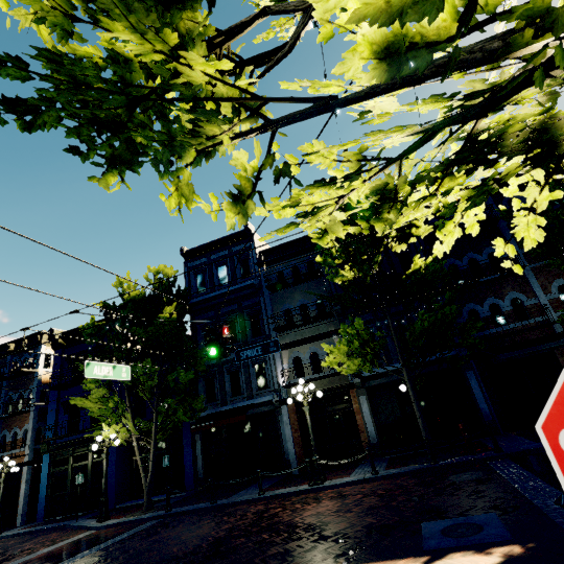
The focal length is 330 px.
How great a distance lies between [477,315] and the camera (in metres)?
16.0

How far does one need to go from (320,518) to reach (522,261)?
13.5m

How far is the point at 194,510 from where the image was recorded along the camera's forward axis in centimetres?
1301

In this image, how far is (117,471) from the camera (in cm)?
1980

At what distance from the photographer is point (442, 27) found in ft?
3.56

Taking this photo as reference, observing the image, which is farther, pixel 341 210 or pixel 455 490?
pixel 341 210

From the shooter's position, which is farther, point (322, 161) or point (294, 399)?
point (294, 399)

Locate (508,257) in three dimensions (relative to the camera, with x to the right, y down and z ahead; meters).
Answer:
(11.29, -1.24, 16.10)

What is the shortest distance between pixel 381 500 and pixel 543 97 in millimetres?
9664

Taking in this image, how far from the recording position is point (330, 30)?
3.95 feet

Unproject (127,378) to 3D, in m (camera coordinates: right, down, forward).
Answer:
(-4.99, 3.13, 11.28)

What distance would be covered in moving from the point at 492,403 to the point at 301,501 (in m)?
9.60

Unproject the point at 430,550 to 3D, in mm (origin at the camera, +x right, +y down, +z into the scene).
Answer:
(2360, 4228, 5331)

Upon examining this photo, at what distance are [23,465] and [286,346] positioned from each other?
18.8 metres

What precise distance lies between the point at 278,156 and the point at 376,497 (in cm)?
993

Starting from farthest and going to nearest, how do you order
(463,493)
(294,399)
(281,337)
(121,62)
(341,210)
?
(281,337) > (294,399) > (341,210) > (463,493) > (121,62)

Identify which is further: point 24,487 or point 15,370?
point 15,370

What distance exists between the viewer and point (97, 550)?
10.6 m

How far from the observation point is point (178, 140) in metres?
1.93

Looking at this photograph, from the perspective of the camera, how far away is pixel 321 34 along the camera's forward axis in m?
1.22

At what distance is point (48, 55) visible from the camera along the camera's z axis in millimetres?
1312

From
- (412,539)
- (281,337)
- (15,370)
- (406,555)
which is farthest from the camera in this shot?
(15,370)

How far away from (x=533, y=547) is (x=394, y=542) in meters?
2.20
